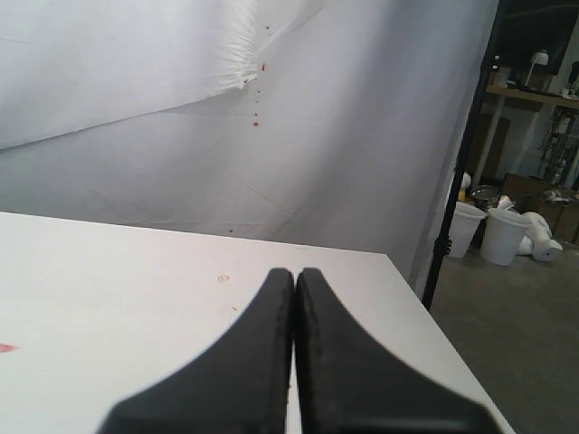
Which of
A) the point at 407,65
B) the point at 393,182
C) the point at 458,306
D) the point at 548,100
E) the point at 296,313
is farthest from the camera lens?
the point at 548,100

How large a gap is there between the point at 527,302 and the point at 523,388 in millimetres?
911

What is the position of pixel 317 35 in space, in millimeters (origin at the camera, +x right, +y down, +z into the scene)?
(60, -351, 958)

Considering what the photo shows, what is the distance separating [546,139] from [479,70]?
11.461 feet

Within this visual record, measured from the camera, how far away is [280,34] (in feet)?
3.100

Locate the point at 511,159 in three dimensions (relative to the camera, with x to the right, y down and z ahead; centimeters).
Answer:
(195.6, -35.1, 395.0)

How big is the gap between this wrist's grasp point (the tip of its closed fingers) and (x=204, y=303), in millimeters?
442

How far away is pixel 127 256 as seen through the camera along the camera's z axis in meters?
0.610

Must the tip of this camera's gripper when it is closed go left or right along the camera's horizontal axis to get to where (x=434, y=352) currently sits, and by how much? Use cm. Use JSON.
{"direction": "right", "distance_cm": 17.3}

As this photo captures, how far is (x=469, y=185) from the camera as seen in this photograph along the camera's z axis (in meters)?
3.605

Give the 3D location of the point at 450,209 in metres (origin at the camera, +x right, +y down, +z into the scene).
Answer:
(0.382, 0.023, 1.055)

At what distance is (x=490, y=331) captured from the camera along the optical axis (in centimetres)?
218.8

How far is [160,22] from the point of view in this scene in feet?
2.884

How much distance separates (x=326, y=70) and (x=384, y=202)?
1.147 feet

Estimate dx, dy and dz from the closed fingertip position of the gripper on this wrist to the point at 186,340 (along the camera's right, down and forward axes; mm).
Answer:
(-109, 115, 350)

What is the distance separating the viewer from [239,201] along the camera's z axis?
104.8 cm

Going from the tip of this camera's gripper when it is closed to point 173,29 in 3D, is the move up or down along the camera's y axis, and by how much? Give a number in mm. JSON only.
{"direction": "up", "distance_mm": 369}

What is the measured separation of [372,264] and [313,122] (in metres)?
0.404

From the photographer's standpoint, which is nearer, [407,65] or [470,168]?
[407,65]

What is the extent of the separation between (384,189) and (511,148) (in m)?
3.333

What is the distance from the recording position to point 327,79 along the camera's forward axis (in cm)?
99.0

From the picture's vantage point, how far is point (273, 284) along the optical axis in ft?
0.346

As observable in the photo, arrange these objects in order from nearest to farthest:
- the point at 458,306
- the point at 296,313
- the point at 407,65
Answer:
the point at 296,313 < the point at 407,65 < the point at 458,306

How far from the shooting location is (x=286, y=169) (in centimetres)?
104.1

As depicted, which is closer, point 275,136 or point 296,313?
point 296,313

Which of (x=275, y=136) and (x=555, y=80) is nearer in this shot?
(x=275, y=136)

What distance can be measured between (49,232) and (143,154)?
1.218ft
